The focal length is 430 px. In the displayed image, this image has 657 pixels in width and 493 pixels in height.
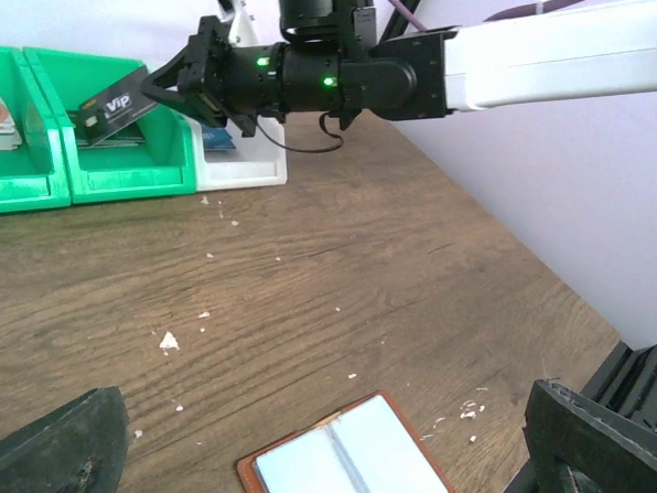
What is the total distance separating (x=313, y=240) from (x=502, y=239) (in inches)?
14.42

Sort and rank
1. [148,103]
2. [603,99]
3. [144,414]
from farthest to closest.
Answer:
1. [603,99]
2. [148,103]
3. [144,414]

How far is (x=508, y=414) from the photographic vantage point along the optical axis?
17.72 inches

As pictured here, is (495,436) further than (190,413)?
Yes

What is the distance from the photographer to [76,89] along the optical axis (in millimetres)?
482

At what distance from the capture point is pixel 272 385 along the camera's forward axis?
36.6 centimetres

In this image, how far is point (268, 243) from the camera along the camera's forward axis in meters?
0.489

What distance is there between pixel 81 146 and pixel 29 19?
196 millimetres

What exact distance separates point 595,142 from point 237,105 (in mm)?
590

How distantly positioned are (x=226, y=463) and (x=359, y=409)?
120 millimetres

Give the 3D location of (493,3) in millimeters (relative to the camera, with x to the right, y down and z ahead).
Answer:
(290, -426, 762)

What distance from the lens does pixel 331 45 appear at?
1.118ft

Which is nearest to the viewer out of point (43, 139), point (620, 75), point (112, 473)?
point (112, 473)

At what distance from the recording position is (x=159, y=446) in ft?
0.974

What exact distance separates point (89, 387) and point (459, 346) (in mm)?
373

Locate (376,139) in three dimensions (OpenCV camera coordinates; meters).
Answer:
(0.089, -0.198, 0.806)

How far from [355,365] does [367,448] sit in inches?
3.33

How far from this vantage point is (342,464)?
328mm

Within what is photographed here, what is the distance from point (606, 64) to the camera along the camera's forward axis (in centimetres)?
26.6

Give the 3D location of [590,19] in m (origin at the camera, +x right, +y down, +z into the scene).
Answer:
(0.158, -0.137, 0.262)

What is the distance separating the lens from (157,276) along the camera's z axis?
0.397 m

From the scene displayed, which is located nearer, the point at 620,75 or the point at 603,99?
the point at 620,75

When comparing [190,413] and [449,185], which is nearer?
[190,413]
